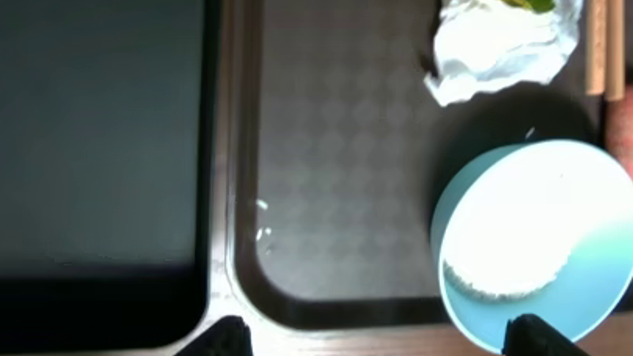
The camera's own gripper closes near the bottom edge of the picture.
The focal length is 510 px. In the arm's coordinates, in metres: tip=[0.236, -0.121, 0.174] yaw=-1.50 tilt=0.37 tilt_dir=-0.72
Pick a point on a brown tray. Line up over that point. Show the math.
Brown tray: at (351, 150)
Spot straight below the gripper: (281, 157)
Error right in the image ~ 0.037 m
Error up in the image ~ 0.002 m
Image right, in the arm's axes = (cos(yaw), sin(yaw)) = (cos(-1.50), sin(-1.50)) = (0.071, -0.997)
Image up, in the arm's axes = (-sin(yaw), cos(yaw)) = (0.997, 0.071)
Move = error right * image right + error up * image up = 0.037 * (0.071, -0.997) + 0.002 * (0.997, 0.071) = (0.005, -0.037) m
New position = tip + move = (0.236, -0.121) + (0.005, -0.037) = (0.241, -0.158) m
Distance to move = sqrt(0.005**2 + (-0.037)**2) = 0.037 m
Lined up before the move (within 0.02 m)? 0.037 >= 0.02, so no
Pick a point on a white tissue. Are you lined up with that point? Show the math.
White tissue: at (504, 44)
Spot straight below the gripper: (281, 157)
Error right in the image ~ 0.107 m
Error up in the image ~ 0.060 m
Image right, in the arm's axes = (cos(yaw), sin(yaw)) = (cos(-1.50), sin(-1.50)) = (0.071, -0.997)
Image up, in the arm's axes = (-sin(yaw), cos(yaw)) = (0.997, 0.071)
Move = error right * image right + error up * image up = 0.107 * (0.071, -0.997) + 0.060 * (0.997, 0.071) = (0.067, -0.102) m
New position = tip + move = (0.236, -0.121) + (0.067, -0.102) = (0.303, -0.223) m
Distance to move = sqrt(0.067**2 + (-0.102)**2) = 0.122 m
Lined up (within 0.02 m)? 0.122 >= 0.02, so no
